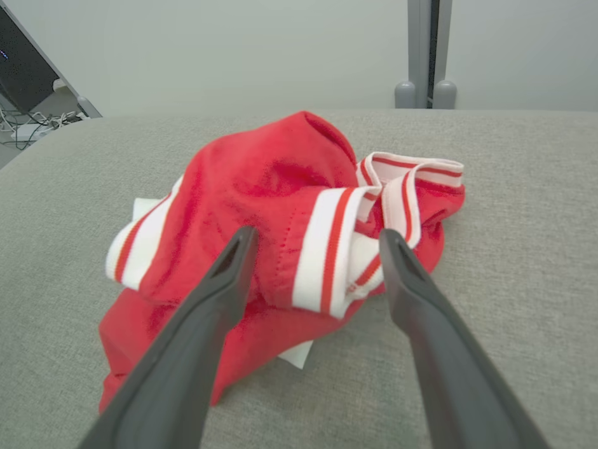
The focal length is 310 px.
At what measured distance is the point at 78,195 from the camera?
358mm

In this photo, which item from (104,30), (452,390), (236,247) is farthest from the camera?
(104,30)

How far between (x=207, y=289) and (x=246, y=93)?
71.3cm

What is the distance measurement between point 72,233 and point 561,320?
0.396 metres

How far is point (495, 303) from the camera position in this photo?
167mm

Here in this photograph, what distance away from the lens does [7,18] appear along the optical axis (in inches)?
65.07

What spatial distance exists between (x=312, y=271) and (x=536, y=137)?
0.262 meters

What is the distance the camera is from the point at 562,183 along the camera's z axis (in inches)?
8.07

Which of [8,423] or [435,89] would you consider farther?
[435,89]

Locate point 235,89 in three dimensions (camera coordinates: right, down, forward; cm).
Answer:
(-14.5, -31.0, 71.5)

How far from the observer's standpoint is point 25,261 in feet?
1.013

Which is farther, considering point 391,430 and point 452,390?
point 391,430

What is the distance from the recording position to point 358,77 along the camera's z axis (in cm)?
57.8

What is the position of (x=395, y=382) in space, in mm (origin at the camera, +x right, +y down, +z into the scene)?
(50, 83, 159)

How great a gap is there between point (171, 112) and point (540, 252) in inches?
36.16

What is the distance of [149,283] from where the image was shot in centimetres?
11.1

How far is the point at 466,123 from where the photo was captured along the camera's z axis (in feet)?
0.929

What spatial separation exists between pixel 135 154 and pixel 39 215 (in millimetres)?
121

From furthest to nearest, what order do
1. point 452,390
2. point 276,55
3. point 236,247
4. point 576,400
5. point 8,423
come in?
point 276,55 → point 8,423 → point 576,400 → point 236,247 → point 452,390

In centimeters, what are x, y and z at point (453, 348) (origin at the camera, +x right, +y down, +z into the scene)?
(3.3, 2.6, 6.3)

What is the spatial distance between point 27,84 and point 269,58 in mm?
1938

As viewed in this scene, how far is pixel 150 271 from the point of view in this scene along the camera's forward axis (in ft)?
0.365

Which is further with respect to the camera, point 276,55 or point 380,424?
point 276,55
